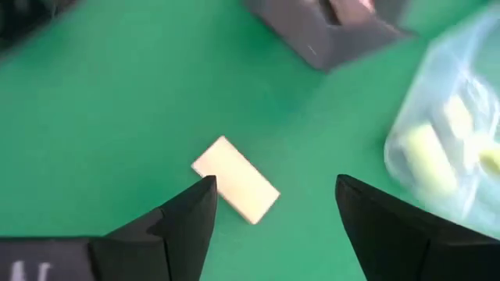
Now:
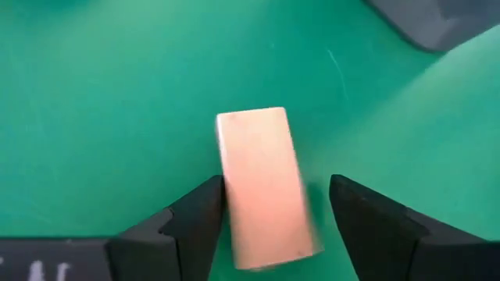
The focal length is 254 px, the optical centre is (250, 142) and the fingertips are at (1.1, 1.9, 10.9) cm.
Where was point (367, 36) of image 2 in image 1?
[280, 64]
